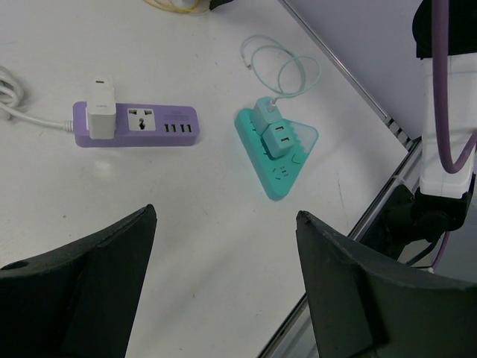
Of left or right, which half of the picture lacks the white adapter?
Answer:
right
Someone named the side of the white adapter that the teal charger is on and got it right. Which side did they name, left or right?
Answer:
right
Which direction, right or left, would a camera pan that heads toward the purple power strip located at (x=138, y=124)?
Answer:
left
If this photo is mirrored horizontally, which side of the teal triangular strip located at (x=280, y=183) will the purple power strip located at (x=138, y=124) be on, left or right?
Answer:
right
